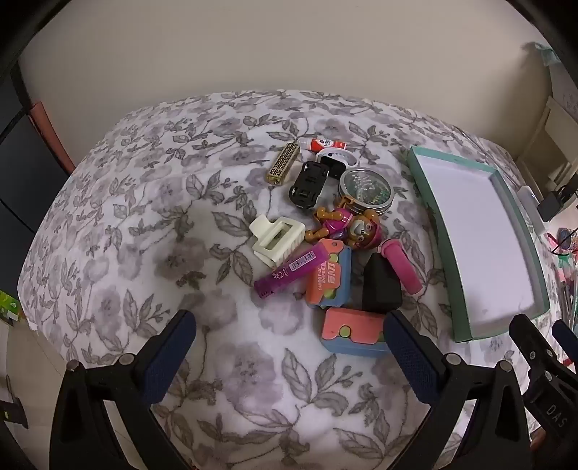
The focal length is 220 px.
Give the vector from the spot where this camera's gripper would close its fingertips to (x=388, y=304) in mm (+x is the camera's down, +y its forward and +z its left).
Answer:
(14, 45, -87)

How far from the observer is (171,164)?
33.1 cm

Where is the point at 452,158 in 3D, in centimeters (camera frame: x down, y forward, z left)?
(-15.8, 28.6, -28.7)

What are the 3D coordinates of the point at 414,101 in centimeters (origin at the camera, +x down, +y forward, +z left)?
(-36.4, 39.5, -31.2)

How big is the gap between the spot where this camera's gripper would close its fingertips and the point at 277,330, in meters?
0.09

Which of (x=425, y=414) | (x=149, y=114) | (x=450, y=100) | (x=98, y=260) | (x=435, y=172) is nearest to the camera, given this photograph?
(x=425, y=414)

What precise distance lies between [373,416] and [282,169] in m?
0.31

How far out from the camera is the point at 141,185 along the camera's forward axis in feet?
1.00

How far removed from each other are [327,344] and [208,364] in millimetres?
116

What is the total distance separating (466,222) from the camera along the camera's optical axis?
0.816 ft

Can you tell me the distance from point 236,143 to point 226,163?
2.10 inches

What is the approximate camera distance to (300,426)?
0.512 ft

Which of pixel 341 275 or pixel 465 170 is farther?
pixel 465 170

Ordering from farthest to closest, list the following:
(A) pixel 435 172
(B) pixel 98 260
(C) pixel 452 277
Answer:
1. (A) pixel 435 172
2. (B) pixel 98 260
3. (C) pixel 452 277

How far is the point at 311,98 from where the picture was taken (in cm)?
41.8

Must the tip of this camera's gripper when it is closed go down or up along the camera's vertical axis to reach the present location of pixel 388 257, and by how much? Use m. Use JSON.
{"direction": "up", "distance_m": 0.027}

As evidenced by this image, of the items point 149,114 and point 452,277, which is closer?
point 452,277

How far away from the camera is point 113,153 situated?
389mm

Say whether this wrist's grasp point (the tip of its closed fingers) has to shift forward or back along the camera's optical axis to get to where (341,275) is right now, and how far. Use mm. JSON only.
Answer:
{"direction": "forward", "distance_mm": 77}

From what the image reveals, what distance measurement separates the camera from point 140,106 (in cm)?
51.7

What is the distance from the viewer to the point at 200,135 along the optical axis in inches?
14.52

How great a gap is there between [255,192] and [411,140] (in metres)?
0.31

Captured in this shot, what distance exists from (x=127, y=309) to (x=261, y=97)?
0.49 m

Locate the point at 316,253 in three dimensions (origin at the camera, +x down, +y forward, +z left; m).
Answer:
(0.005, 0.207, -0.026)

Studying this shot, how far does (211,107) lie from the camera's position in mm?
429

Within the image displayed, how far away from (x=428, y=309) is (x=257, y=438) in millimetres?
220
